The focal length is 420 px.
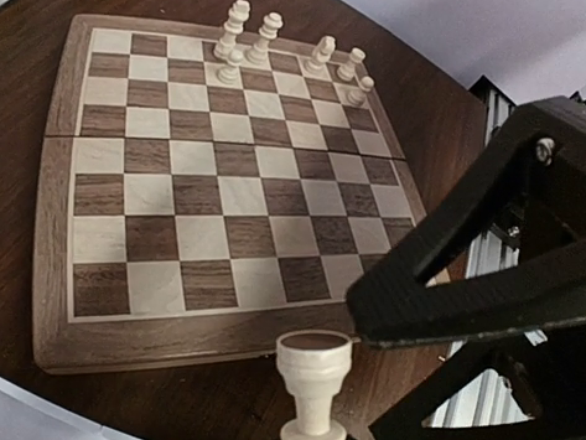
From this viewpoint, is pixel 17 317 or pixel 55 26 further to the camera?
pixel 55 26

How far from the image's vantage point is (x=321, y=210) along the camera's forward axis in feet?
0.951

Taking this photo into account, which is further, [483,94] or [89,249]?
[483,94]

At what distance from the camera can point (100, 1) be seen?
1.154 ft

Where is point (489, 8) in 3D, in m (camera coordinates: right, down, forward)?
(0.282, -0.313, 0.508)

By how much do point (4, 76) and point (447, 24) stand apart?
22.54 inches

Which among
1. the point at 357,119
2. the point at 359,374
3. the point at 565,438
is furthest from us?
the point at 357,119

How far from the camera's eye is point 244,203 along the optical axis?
0.268 m

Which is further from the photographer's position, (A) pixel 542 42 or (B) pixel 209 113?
(A) pixel 542 42

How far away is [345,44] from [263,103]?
0.684ft

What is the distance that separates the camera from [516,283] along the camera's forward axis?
73mm

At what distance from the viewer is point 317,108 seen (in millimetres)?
346

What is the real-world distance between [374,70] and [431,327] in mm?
444

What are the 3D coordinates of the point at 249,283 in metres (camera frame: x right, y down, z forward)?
(-0.026, 0.037, 0.242)

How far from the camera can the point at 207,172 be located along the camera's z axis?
0.269 meters

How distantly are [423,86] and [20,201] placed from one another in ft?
1.516

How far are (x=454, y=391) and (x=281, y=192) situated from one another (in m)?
0.181

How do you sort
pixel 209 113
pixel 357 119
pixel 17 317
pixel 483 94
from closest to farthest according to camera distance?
pixel 17 317
pixel 209 113
pixel 357 119
pixel 483 94

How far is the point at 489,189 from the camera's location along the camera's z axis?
0.304ft

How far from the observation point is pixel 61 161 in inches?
9.04

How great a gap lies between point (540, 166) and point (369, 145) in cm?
25.9

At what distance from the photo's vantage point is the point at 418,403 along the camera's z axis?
0.434 feet

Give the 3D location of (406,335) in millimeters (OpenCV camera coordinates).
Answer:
(23, 23, 78)
